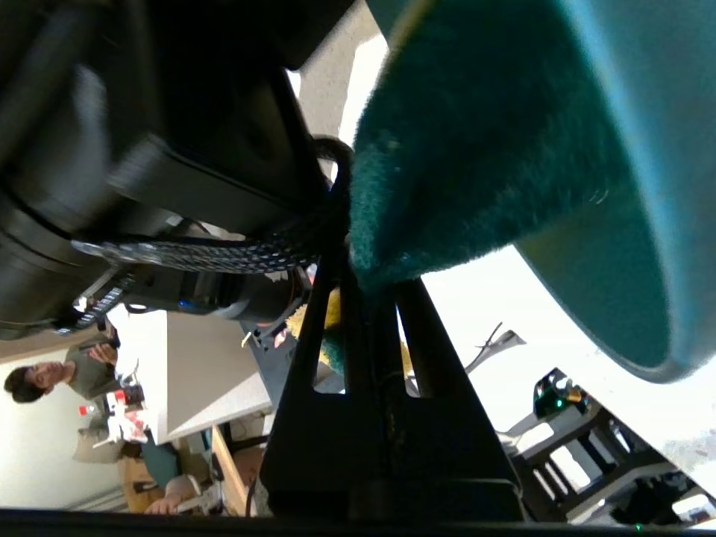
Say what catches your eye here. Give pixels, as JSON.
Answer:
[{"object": "sponge", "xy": [473, 164]}]

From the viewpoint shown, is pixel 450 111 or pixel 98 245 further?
pixel 98 245

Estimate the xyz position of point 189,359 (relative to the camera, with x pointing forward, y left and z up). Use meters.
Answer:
(1.551, 0.563, -0.305)

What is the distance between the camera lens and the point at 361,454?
0.252 ft

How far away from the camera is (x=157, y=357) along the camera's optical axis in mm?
1422

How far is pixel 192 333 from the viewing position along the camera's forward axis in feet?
5.071

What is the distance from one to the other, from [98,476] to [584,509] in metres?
3.671

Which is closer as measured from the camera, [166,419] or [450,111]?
[450,111]

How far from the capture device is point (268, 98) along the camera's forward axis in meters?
0.127

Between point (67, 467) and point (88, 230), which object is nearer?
point (88, 230)

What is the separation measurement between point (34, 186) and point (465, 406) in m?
0.118

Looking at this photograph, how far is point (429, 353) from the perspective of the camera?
0.097 metres

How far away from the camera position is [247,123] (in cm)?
11.5

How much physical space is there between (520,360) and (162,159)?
1078 mm

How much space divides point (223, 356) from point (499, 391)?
0.970 metres

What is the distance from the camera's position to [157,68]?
9.3 cm

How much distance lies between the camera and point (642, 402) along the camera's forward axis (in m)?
0.261

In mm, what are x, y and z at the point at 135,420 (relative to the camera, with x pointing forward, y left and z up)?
(1550, 753, -513)
